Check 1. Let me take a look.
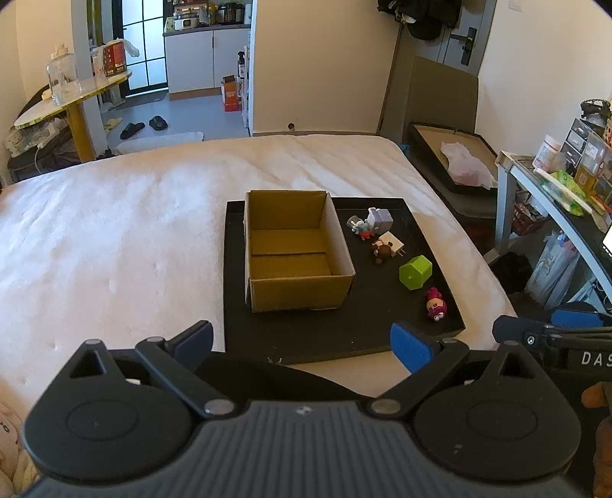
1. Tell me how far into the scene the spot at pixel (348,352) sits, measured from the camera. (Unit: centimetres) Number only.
41.7
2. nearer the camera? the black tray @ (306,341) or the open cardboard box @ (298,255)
black tray
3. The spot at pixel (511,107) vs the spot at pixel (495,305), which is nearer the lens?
spot at pixel (495,305)
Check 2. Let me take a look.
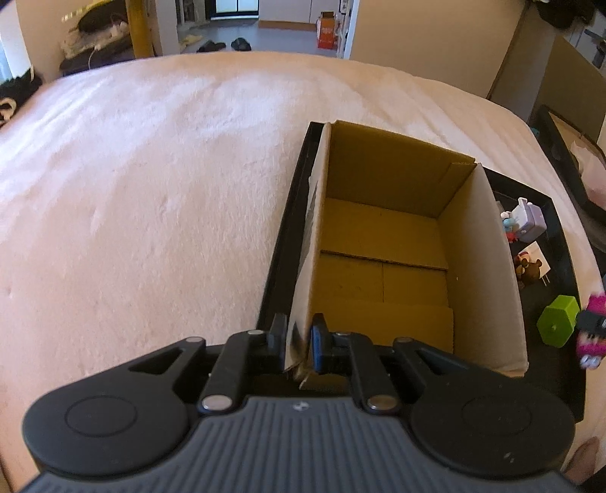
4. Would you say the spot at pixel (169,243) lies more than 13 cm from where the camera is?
yes
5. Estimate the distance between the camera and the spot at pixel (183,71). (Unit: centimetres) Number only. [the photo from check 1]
229.0
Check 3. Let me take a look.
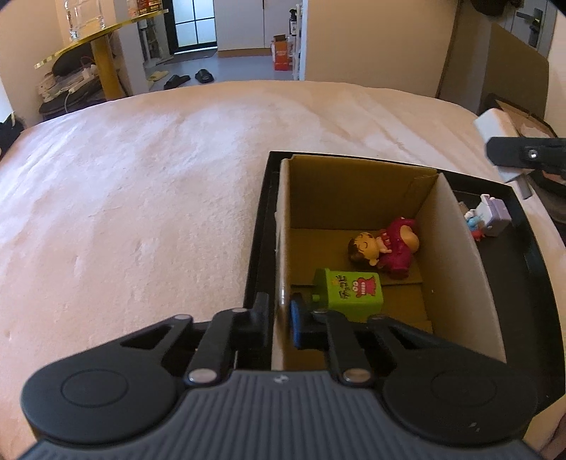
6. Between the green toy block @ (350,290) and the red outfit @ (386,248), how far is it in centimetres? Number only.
7.2
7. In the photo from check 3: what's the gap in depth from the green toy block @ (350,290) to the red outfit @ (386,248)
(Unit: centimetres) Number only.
4.3
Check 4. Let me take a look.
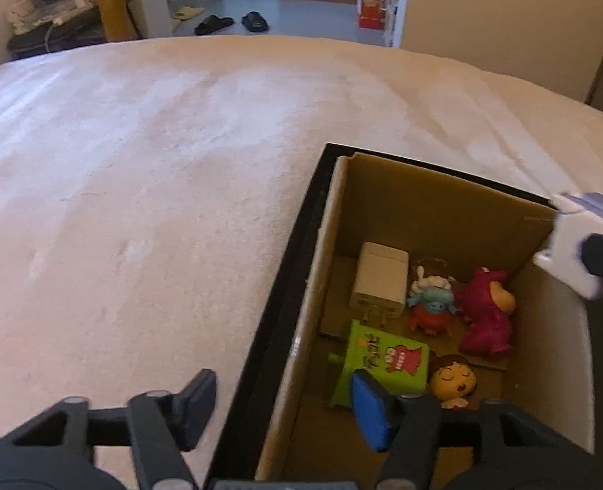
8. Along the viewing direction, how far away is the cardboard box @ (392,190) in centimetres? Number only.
24.1
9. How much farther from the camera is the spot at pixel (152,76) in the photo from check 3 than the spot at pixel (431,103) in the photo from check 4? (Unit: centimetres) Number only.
145.6
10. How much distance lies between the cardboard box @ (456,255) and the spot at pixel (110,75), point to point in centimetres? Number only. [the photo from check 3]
120.4
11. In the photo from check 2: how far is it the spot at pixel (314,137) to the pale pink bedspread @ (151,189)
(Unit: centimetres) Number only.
22.0
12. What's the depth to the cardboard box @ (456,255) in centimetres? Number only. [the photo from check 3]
19.3
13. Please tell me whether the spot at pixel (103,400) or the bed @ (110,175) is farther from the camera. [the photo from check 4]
bed @ (110,175)
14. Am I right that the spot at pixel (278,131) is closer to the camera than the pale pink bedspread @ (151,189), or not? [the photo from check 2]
no
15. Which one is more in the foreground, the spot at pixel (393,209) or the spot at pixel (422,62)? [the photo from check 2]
spot at pixel (393,209)
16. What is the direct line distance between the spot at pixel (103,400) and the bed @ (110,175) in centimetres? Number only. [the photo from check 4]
25.8
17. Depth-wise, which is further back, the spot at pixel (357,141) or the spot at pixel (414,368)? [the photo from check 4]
spot at pixel (357,141)
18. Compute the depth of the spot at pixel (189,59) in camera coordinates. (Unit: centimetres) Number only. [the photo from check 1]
220.9
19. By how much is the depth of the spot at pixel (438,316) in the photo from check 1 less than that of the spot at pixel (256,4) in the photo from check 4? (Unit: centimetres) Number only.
186.3
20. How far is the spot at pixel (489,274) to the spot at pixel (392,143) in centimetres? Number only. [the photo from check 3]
29.6
